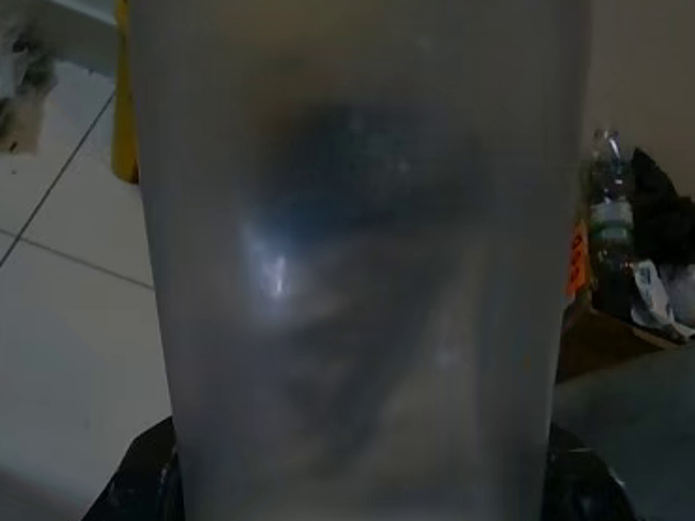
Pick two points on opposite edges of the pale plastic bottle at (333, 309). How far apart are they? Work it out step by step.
Physical size ≈ 4.1 cm
Edges: (160, 309), (561, 309)
Size in the image = 561 - 160 = 401 px
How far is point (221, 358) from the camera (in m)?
0.076
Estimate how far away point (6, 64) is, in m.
0.956
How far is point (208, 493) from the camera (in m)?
0.083
